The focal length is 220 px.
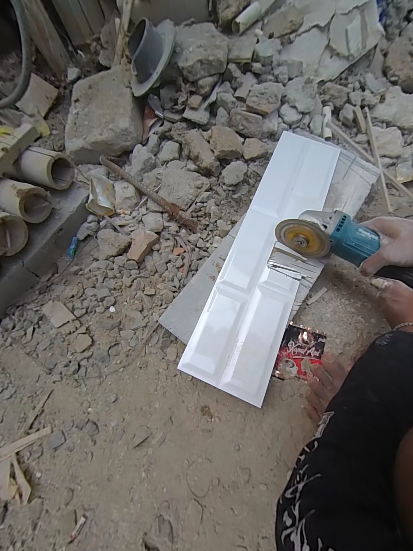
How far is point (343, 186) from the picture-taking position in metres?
0.508

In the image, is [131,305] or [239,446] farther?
[131,305]

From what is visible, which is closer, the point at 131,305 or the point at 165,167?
the point at 131,305

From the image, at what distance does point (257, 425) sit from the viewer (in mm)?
410

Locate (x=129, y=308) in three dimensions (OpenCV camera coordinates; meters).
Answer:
(-0.170, 0.073, 0.493)

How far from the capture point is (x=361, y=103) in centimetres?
59.5

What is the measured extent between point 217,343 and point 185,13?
87.8 cm

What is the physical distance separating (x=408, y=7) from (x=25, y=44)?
3.462ft

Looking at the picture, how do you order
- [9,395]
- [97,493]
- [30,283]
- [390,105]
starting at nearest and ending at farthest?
[97,493], [9,395], [30,283], [390,105]

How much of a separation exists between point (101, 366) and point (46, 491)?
197mm

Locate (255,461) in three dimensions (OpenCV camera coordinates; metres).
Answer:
(0.086, 0.322, 0.388)

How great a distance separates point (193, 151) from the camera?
53.6 centimetres

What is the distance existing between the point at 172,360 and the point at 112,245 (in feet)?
0.975

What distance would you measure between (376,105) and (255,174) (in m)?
0.407

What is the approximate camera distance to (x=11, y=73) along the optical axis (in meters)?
0.668

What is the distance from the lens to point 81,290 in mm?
508

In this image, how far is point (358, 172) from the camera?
525 mm

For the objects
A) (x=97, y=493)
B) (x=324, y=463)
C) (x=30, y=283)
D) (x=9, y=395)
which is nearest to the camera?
(x=324, y=463)

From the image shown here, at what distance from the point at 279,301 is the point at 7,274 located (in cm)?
54.9

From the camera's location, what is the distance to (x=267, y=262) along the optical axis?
43.6 cm

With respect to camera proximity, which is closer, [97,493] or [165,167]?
[97,493]

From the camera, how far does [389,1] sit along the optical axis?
23.85 inches

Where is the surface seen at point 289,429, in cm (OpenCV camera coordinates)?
(15.3, 28.2, 40.8)
